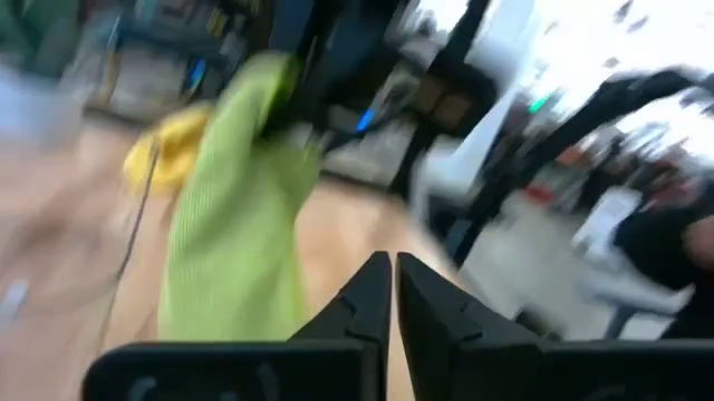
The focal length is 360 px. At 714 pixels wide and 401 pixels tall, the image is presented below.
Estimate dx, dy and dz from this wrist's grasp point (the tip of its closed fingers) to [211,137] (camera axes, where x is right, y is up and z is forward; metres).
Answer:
(-0.074, 0.048, 0.045)

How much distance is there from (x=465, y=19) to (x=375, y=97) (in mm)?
59

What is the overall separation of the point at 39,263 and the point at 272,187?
21.7 centimetres

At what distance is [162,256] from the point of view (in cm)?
31.1

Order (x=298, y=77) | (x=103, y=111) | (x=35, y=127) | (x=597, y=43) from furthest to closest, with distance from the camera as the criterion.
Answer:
(x=597, y=43), (x=103, y=111), (x=35, y=127), (x=298, y=77)

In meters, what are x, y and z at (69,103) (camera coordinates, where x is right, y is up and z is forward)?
(-0.391, 0.136, 0.480)

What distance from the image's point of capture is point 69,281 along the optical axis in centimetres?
25.8

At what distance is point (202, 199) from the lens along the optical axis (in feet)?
0.51

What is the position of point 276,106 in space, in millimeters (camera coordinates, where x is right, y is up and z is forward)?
(-38, 44, 164)

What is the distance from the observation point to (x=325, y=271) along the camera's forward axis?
379 millimetres

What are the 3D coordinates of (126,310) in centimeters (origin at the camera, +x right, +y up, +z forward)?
(-16.6, -7.6, 25.4)

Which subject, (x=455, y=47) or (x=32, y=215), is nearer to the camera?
(x=455, y=47)

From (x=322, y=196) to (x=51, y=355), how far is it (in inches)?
14.36

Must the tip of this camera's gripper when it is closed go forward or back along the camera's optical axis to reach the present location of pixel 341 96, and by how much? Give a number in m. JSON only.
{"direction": "forward", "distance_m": 0.066}

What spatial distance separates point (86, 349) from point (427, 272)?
23.9cm

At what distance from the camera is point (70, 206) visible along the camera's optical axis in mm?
325

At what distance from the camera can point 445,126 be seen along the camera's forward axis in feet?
0.68

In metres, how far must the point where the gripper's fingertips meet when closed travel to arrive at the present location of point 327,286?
0.26

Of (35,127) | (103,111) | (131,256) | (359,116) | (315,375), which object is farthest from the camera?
(103,111)

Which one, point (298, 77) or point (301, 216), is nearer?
point (298, 77)

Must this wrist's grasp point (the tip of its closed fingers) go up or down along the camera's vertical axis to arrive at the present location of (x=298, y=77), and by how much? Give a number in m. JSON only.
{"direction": "up", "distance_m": 0.077}

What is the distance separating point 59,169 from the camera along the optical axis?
0.37 metres

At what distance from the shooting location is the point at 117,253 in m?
0.30

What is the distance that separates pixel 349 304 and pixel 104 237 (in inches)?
12.61

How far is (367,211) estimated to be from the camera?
0.55 m

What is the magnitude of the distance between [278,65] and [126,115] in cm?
50.8

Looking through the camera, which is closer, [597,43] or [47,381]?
[47,381]
